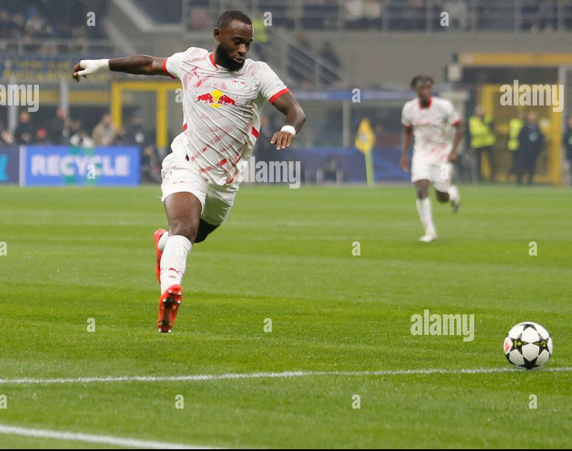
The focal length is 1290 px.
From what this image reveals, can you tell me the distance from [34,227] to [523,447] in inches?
559

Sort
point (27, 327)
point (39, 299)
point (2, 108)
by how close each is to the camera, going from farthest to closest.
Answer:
1. point (2, 108)
2. point (39, 299)
3. point (27, 327)

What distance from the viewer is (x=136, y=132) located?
34.9 meters

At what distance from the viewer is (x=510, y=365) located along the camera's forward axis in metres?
7.55

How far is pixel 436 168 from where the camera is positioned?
59.1ft

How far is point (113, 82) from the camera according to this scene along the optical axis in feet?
122

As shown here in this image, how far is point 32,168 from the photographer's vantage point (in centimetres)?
3302

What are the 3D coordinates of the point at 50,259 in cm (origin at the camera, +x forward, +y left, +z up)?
(1388, 253, -37)

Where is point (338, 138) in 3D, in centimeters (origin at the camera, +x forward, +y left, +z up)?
(3714, -151, 252)

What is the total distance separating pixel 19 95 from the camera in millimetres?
35621

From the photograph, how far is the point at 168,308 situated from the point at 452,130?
12378 mm

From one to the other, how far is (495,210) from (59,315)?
631 inches

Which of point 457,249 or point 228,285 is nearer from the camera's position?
point 228,285

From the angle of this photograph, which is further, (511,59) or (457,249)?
(511,59)

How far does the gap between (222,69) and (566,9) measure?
33303 millimetres

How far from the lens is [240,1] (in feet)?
129

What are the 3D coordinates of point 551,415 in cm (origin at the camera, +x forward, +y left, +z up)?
(607, -124, -89)

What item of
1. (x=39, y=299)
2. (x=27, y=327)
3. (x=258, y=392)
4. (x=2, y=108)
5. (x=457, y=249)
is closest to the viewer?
(x=258, y=392)

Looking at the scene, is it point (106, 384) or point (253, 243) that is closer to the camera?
point (106, 384)

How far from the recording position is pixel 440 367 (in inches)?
296

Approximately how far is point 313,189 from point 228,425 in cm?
2752

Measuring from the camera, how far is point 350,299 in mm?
10874

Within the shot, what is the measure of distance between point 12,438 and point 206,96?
362cm
